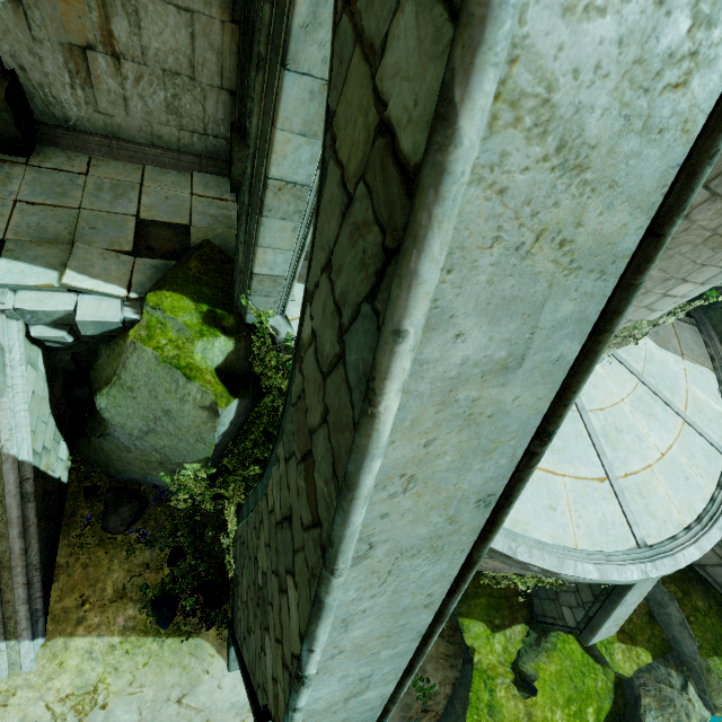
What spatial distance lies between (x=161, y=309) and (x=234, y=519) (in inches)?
151

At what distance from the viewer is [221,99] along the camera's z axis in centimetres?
621

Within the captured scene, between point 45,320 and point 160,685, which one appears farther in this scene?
point 160,685

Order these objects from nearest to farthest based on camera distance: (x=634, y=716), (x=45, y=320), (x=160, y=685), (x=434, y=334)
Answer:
(x=434, y=334) → (x=45, y=320) → (x=160, y=685) → (x=634, y=716)

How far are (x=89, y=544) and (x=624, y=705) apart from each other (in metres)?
11.5

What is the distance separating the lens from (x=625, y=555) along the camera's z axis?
648 cm

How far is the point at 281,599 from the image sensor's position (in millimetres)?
2352

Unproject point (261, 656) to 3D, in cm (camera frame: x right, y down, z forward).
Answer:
(-87, 257, 314)

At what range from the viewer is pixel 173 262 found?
19.7ft

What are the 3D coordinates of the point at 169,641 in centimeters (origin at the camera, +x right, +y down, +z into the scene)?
(-347, 509, 656)

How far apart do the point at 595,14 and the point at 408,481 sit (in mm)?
1233

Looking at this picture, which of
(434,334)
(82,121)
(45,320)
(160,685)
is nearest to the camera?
(434,334)

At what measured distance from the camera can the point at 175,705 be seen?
22.1 feet

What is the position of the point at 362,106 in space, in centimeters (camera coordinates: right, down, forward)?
(1, -80, 114)

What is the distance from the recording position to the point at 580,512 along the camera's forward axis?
6.65 metres

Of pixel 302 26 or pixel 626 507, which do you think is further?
pixel 626 507

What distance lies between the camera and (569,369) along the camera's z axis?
4.00 ft

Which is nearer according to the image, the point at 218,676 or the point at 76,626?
the point at 76,626

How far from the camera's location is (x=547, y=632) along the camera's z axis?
27.0ft

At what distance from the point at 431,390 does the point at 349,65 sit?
45.6 inches

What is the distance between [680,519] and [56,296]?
1200cm

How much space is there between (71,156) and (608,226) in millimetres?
8292

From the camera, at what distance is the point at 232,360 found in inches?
237
